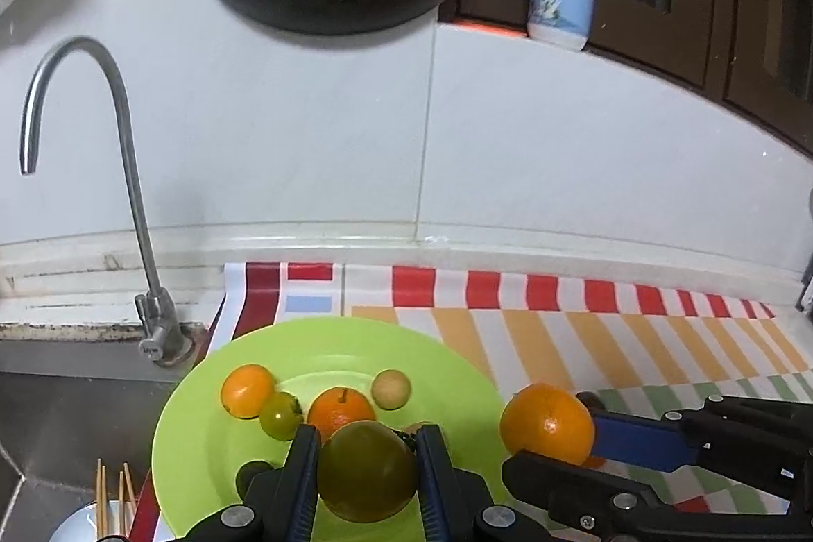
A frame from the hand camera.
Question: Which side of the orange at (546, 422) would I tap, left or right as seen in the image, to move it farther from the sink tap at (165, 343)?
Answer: Left

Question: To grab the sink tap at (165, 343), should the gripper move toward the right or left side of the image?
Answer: Left

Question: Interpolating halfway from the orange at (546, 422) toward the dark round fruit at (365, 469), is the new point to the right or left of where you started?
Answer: Left

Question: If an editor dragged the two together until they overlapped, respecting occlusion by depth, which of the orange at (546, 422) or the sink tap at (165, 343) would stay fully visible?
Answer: The orange

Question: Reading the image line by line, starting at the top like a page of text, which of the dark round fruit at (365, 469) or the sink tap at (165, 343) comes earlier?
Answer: The sink tap

